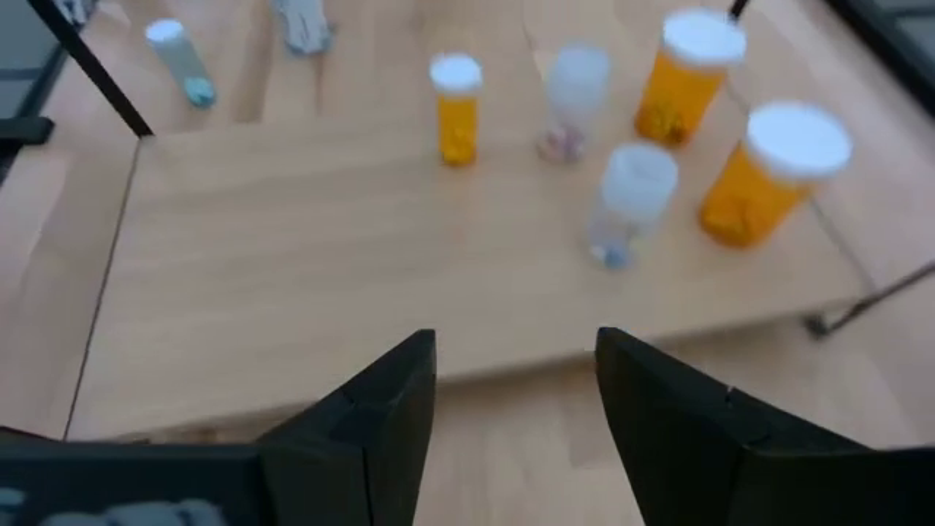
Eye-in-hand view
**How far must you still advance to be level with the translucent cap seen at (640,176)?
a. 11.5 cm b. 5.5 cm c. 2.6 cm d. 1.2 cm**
a. 11.5 cm

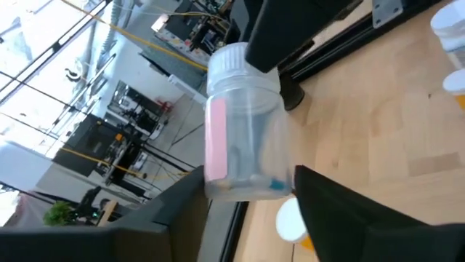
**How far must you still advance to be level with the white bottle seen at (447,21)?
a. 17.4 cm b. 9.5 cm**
a. 17.4 cm

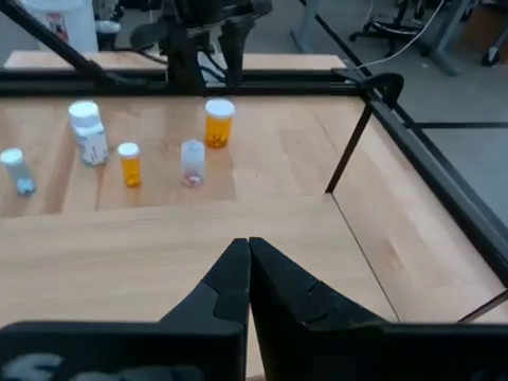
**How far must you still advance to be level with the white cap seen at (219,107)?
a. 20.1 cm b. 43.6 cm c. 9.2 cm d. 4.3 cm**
b. 43.6 cm

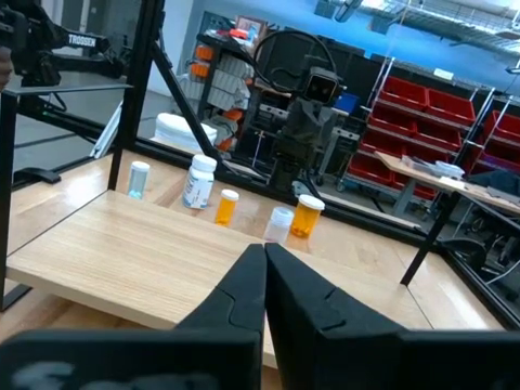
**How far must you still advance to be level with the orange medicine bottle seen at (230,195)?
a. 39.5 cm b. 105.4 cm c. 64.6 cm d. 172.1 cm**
a. 39.5 cm

